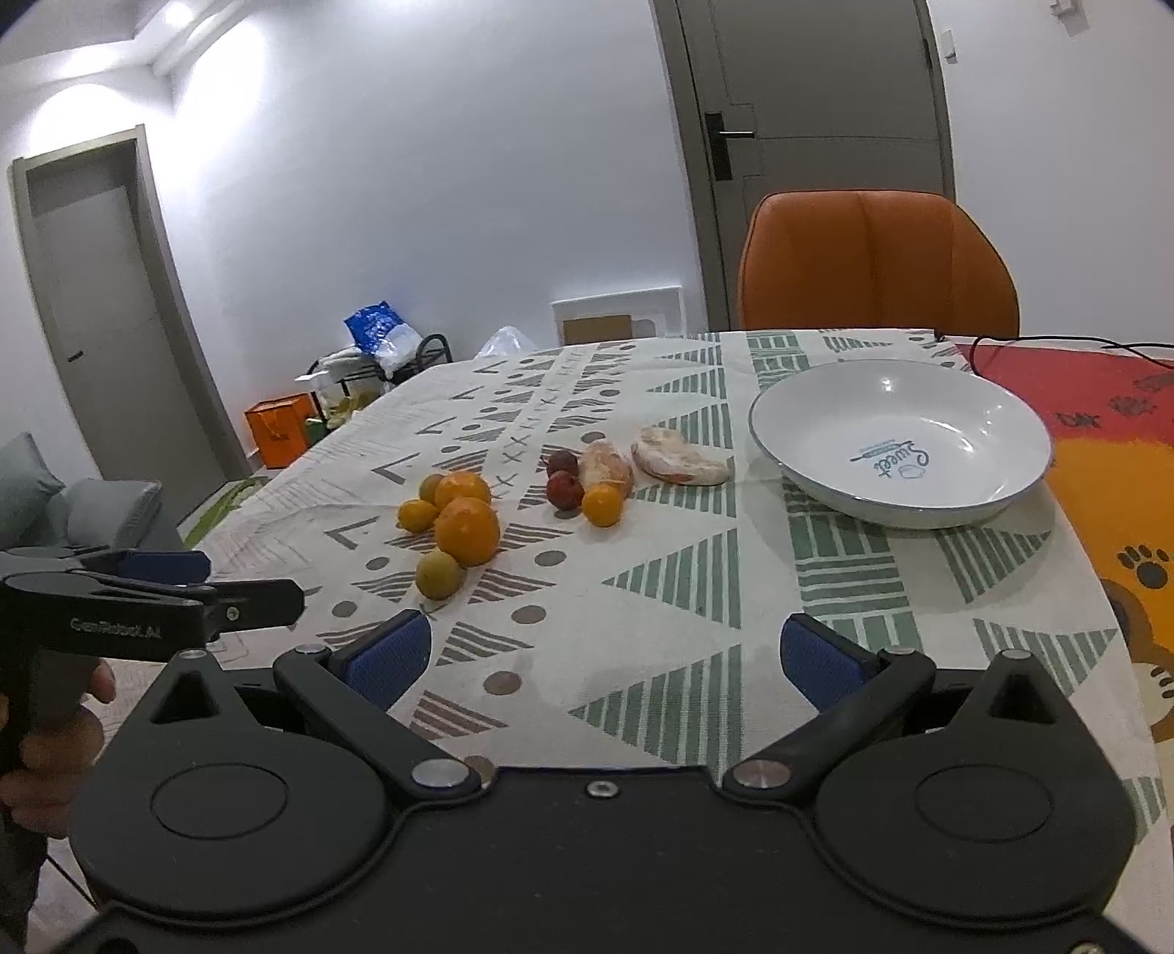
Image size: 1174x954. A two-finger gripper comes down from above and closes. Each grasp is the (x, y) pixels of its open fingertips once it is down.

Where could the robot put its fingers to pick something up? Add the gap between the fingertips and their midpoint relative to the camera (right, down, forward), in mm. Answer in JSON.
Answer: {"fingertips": [[564, 515], [646, 509]], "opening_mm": 53, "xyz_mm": [1, 18, 346]}

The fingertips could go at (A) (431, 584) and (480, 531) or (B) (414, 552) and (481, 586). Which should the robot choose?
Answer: B

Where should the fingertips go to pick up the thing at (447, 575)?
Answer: [[432, 545], [483, 570]]

